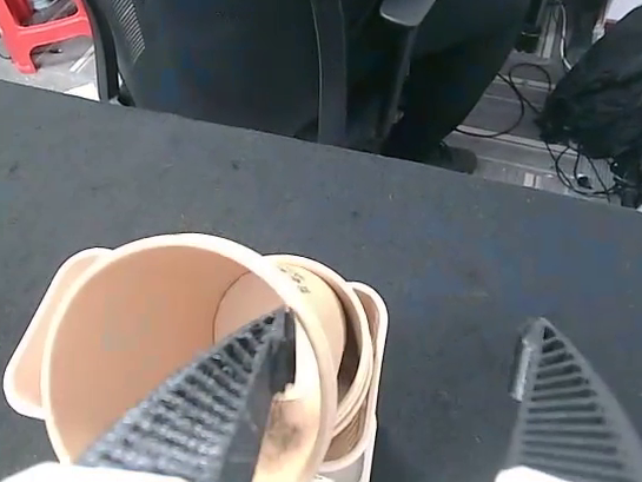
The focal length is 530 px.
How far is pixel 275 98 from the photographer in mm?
775

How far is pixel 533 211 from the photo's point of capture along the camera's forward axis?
42.1 cm

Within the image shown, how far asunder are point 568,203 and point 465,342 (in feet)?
0.50

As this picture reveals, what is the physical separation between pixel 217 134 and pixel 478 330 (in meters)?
0.28

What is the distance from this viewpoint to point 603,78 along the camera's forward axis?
3.888 feet

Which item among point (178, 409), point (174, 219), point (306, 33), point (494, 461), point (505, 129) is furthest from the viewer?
point (505, 129)

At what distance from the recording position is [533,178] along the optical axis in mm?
1278

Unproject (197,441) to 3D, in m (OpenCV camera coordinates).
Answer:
(-0.021, 0.034, 0.090)

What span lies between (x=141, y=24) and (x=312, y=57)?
0.24 m

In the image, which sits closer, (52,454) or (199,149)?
(52,454)

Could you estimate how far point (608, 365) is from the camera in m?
0.35

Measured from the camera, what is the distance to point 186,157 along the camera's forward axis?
46.6 centimetres

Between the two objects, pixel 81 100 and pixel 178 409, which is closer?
pixel 178 409

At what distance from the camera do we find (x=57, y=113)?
50.1 centimetres

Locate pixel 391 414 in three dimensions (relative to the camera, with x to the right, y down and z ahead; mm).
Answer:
(46, 114, 348)

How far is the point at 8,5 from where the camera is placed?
1.53 meters

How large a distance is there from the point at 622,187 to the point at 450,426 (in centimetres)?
110.5
